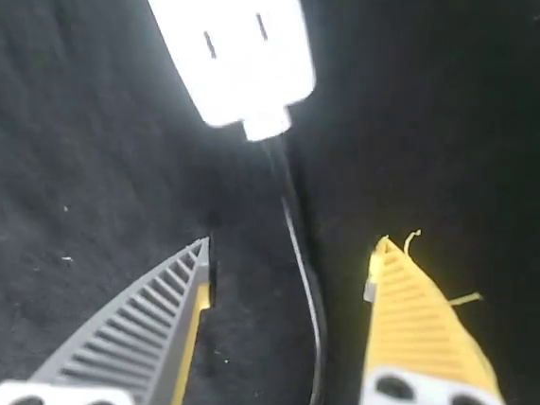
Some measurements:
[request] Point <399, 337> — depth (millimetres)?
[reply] 90
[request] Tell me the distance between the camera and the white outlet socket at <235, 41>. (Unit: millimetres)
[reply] 96
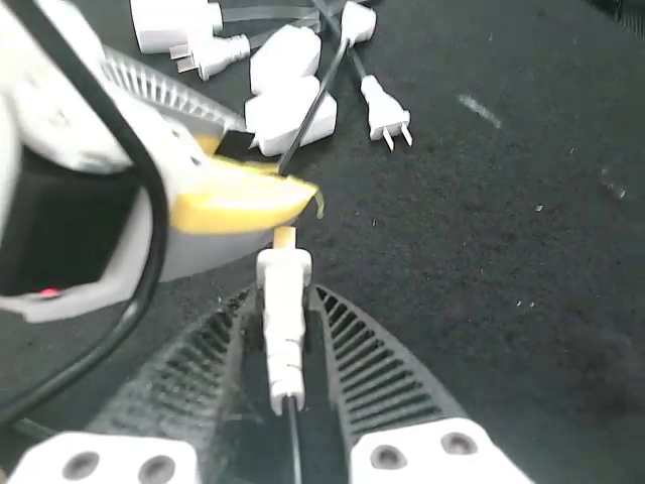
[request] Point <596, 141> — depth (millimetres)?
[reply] 294
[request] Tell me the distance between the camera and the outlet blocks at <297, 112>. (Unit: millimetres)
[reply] 258
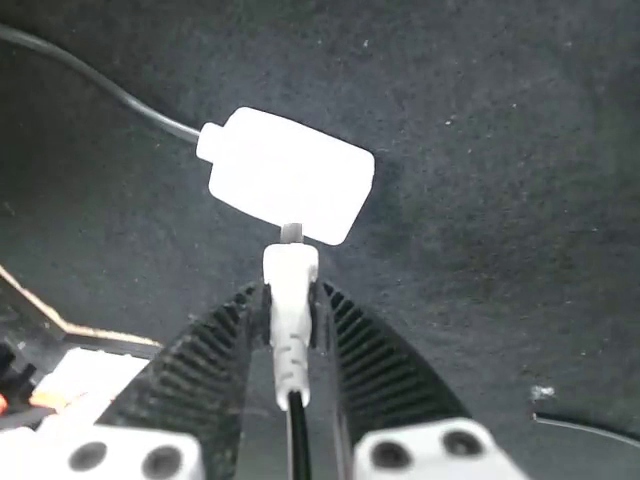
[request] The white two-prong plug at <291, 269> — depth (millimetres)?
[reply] 130
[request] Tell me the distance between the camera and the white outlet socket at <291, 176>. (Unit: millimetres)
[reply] 145
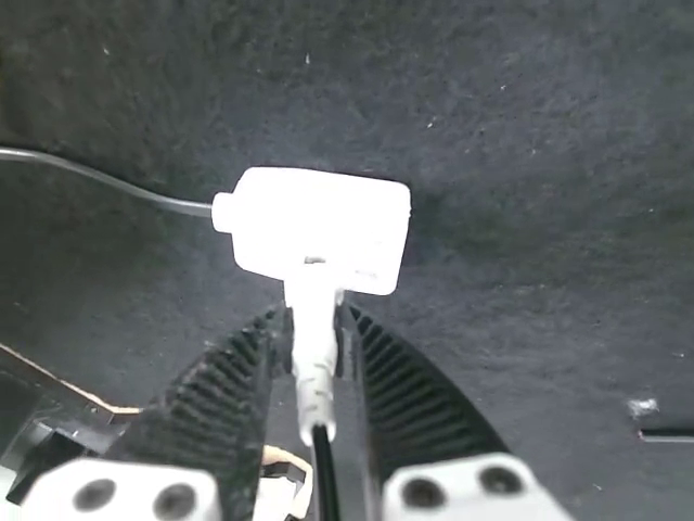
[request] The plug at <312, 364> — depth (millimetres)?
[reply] 122
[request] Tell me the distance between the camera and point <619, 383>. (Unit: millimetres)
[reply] 181
